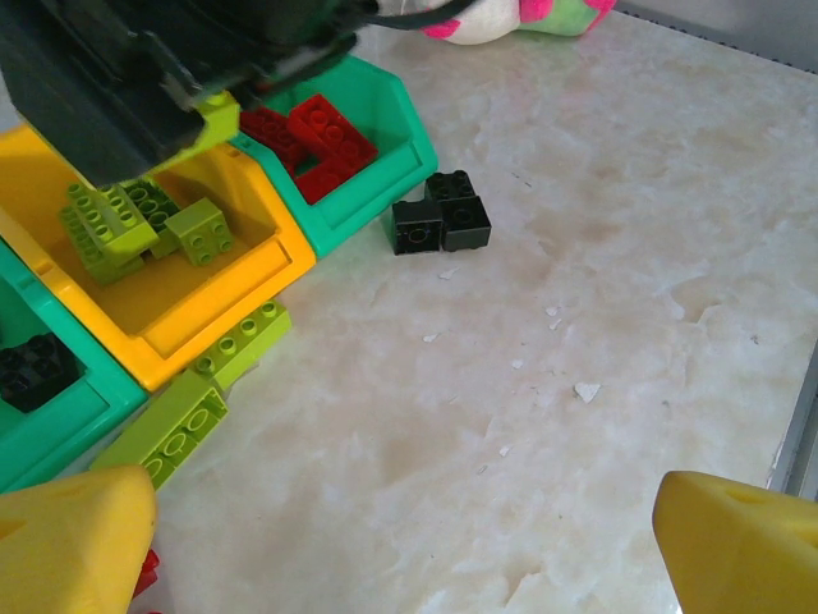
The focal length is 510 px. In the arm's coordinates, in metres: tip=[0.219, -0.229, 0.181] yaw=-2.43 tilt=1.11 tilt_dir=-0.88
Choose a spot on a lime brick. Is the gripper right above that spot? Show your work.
Lime brick: at (228, 358)
Going straight down, the gripper lands at: (392, 610)
Offset right in the image ~ -0.093 m
Offset up in the image ~ 0.119 m
Image right, in the arm's axes = (cos(yaw), sin(yaw)) = (cos(-2.43), sin(-2.43)) = (-0.757, -0.653)
Image up, in the arm's axes = (-sin(yaw), cos(yaw)) = (0.653, -0.757)
Move = offset right * image right + offset up * image up = -0.093 * (-0.757, -0.653) + 0.119 * (0.653, -0.757) = (0.148, -0.029) m
Target = tip + move = (0.219, -0.229) + (0.148, -0.029) = (0.367, -0.258) m
Distance to move = sqrt(0.148**2 + (-0.029)**2) = 0.151 m
Lined up (within 0.02 m)? 0.151 >= 0.02, so no
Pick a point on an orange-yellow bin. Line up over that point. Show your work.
Orange-yellow bin: at (148, 344)
Going straight down, the gripper lands at: (392, 610)
Offset right in the image ~ -0.125 m
Offset up in the image ~ 0.109 m
Image right, in the arm's axes = (cos(yaw), sin(yaw)) = (cos(-2.43), sin(-2.43)) = (-0.757, -0.653)
Image up, in the arm's axes = (-sin(yaw), cos(yaw)) = (0.653, -0.757)
Move = offset right * image right + offset up * image up = -0.125 * (-0.757, -0.653) + 0.109 * (0.653, -0.757) = (0.166, -0.001) m
Target = tip + move = (0.219, -0.229) + (0.166, -0.001) = (0.385, -0.230) m
Distance to move = sqrt(0.166**2 + (-0.001)**2) = 0.166 m
Lined up before moving (within 0.02 m)? 0.166 >= 0.02, so no
